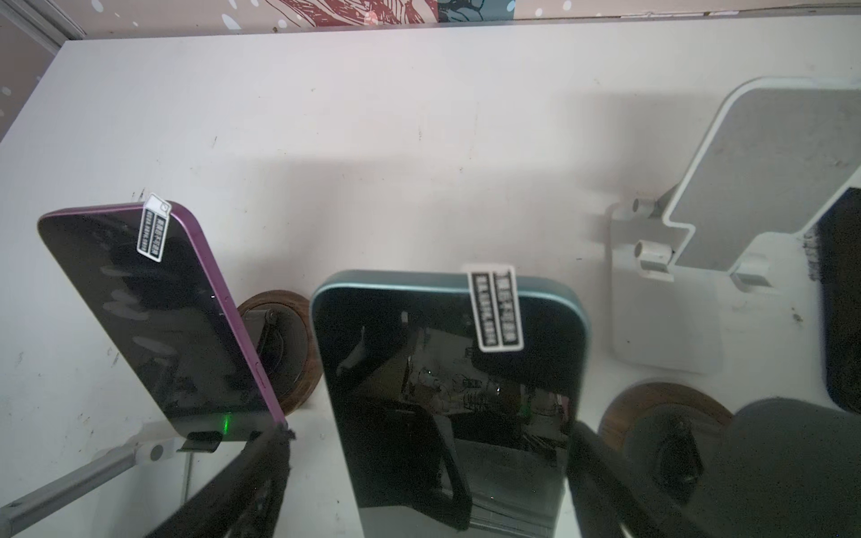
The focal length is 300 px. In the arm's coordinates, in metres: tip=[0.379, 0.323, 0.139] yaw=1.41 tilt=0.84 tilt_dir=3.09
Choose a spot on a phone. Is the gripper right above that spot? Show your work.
Phone: at (163, 307)
Where the gripper would land: (432, 434)
Offset right in the image ≈ -0.134 m
Offset up in the image ≈ 0.048 m
Image right, in the arm's axes = (cos(yaw), sin(yaw)) = (cos(1.41), sin(1.41)) = (0.160, 0.987)
Image up, in the arm's axes = (-sin(yaw), cos(yaw)) = (-0.987, 0.160)
Move = offset right * image right + offset up * image up = -0.134 * (0.160, 0.987) + 0.048 * (-0.987, 0.160) = (-0.069, -0.125) m
Target = tip + move = (0.379, 0.323) + (-0.069, -0.125) = (0.310, 0.198) m
Length of the move = sqrt((-0.069)^2 + (-0.125)^2) = 0.143 m
Lined up (within 0.02 m)? 0.143 >= 0.02, so no
